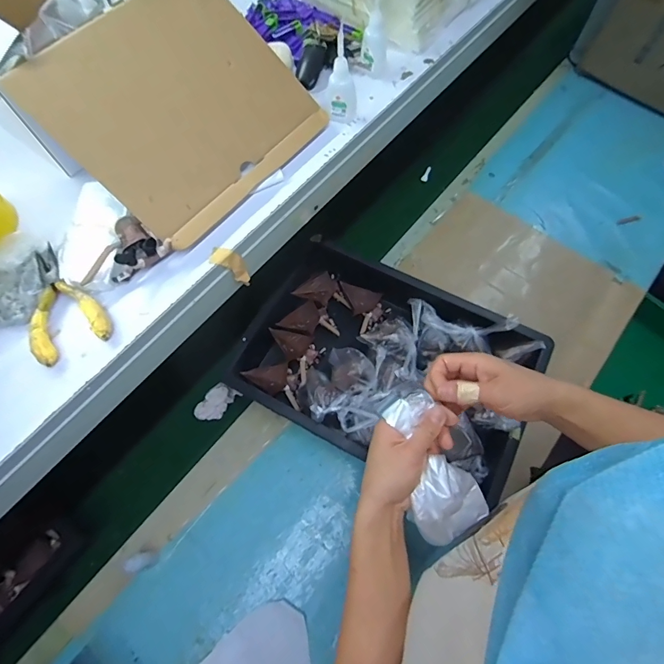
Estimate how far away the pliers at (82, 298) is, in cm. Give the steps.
Opposite edges: (113, 245), (41, 364)
Physical size parallel to the image plane ≈ 13.0 cm
Size in pixels = √((113 - 41)² + (364 - 245)²) = 139 px
Focal length ≈ 400 px
Distance = focal length × physical size / size in pixels = 400 × 13.0 / 139 = 37.4 cm
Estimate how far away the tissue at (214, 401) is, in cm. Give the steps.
Opposite edges: (229, 387), (199, 420)
Physical size parallel to the image plane ≈ 7.8 cm
Size in pixels = √((229 - 199)² + (420 - 387)²) = 45 px
Distance = focal length × physical size / size in pixels = 400 × 7.8 / 45 = 69.3 cm
